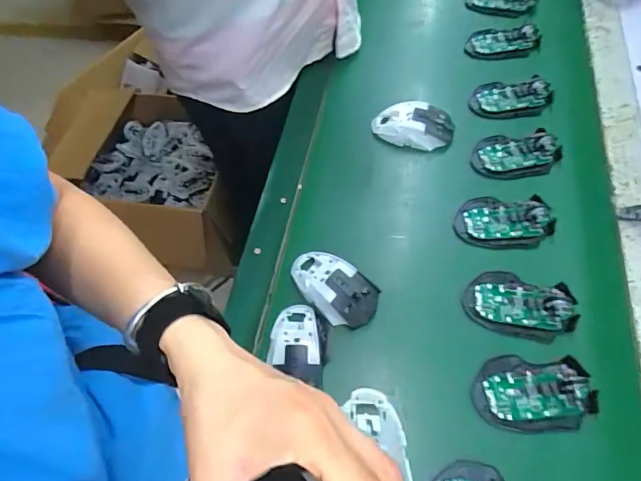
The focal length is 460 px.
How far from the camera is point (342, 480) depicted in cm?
22.6

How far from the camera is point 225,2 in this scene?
568 mm

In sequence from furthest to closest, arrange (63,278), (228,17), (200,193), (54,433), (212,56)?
(200,193)
(212,56)
(228,17)
(63,278)
(54,433)

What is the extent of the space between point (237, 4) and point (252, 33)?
55 mm

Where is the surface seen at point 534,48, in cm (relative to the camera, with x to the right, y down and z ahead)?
(34.8, -32.0, 77.2)

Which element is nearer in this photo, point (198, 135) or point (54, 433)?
point (54, 433)

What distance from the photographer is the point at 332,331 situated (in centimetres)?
56.4

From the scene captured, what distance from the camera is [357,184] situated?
683 millimetres

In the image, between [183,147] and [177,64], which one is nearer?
[177,64]

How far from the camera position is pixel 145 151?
1.276 metres

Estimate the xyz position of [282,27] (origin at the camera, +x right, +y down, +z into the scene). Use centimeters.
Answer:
(-5.7, -31.5, 65.1)

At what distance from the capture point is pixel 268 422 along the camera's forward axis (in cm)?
22.6

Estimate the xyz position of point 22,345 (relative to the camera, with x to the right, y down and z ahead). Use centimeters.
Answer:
(-14.6, 5.1, 21.5)

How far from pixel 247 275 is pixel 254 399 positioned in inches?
14.73

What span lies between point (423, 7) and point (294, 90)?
30.7 cm

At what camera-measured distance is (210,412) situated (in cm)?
23.3

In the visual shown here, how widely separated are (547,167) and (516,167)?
0.039 meters

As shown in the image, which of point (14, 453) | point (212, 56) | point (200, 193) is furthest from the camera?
point (200, 193)

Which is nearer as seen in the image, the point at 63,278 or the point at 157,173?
the point at 63,278

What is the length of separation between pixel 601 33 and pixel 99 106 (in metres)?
1.309

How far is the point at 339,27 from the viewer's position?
2.438ft

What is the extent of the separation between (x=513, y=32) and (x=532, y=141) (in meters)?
0.239

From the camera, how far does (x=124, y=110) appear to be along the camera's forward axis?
1349 mm
